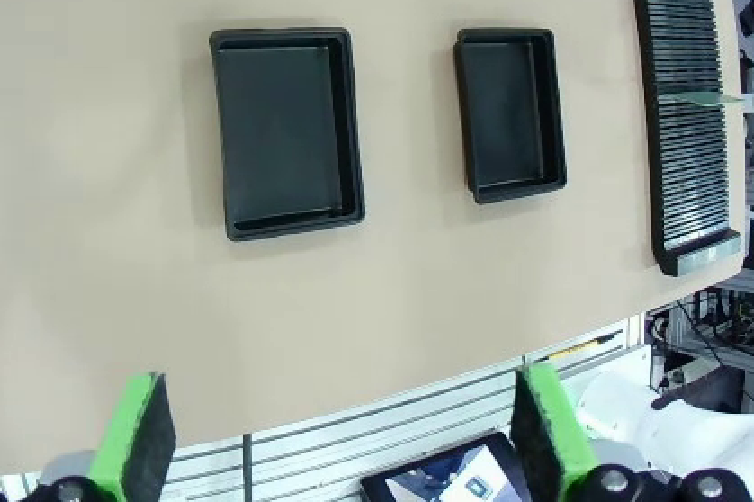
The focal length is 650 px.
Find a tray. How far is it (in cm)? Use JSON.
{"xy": [292, 170], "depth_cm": 62.7}
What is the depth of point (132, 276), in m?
0.569
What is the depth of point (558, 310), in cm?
78.8
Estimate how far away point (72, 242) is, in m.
0.544
